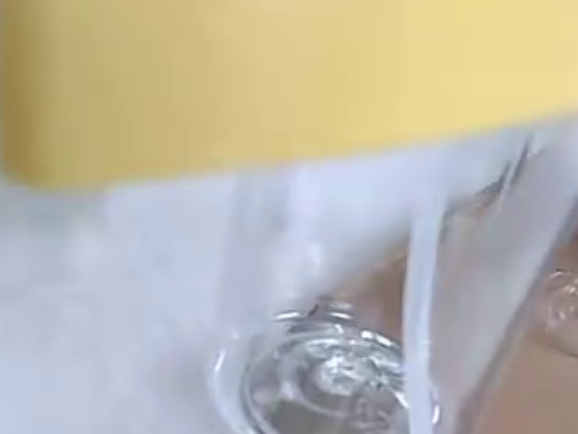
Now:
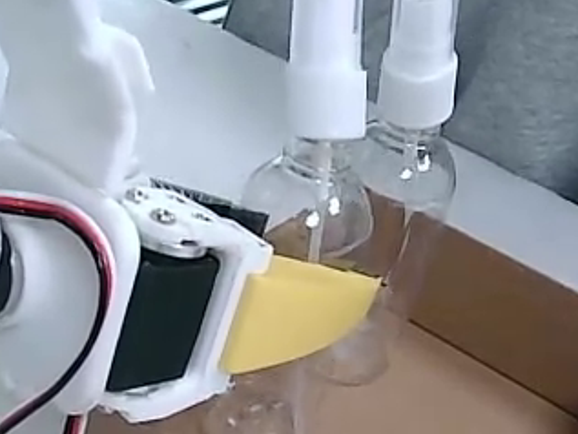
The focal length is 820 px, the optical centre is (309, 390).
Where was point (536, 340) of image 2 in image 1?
out of view
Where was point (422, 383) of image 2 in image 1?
out of view
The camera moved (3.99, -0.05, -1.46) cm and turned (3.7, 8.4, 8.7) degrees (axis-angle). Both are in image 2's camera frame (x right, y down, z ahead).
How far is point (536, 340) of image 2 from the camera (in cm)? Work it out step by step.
In image 1: out of view, so can't triangulate
Depth ≈ 34.0 cm
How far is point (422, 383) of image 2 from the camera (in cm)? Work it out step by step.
In image 1: out of view, so can't triangulate
Depth ≈ 36.3 cm
